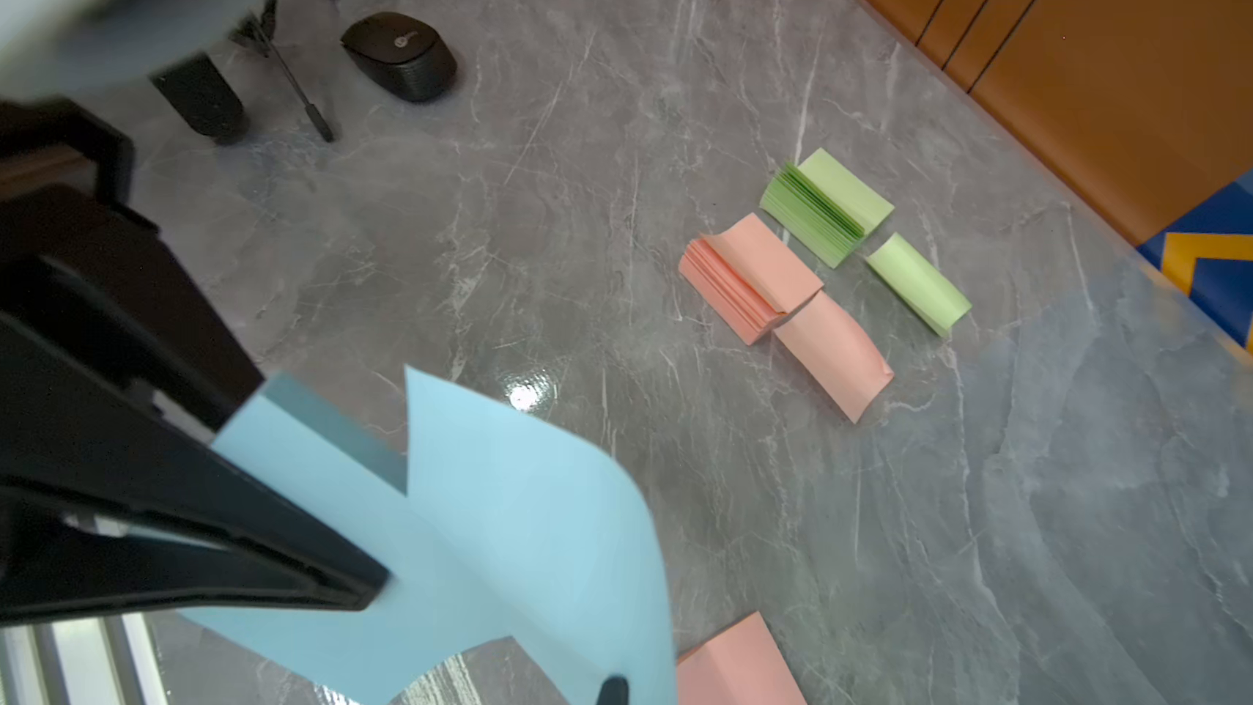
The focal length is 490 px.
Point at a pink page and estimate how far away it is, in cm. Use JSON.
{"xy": [754, 251], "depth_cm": 36.5}
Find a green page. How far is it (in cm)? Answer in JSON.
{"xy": [919, 284], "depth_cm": 35.9}
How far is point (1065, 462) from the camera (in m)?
0.33
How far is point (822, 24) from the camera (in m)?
0.47
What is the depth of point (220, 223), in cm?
34.5
